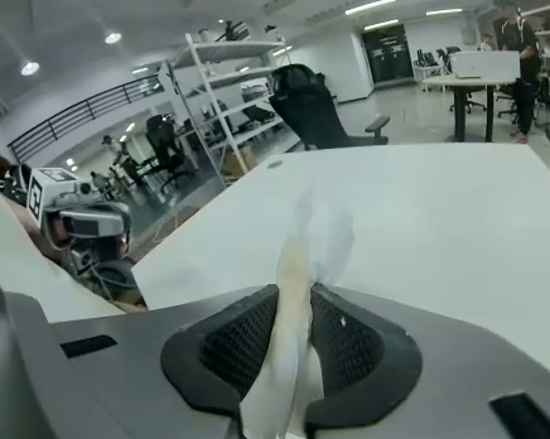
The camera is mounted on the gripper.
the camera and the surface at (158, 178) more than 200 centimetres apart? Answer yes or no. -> yes
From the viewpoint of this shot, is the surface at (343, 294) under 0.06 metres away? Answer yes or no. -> no
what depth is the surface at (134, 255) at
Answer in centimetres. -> approx. 191.9 centimetres
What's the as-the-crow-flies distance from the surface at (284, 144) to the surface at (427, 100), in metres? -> approx. 3.568 metres
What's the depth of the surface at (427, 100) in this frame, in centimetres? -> approx. 304.6 centimetres
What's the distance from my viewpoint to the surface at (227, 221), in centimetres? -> approx. 43.8 centimetres
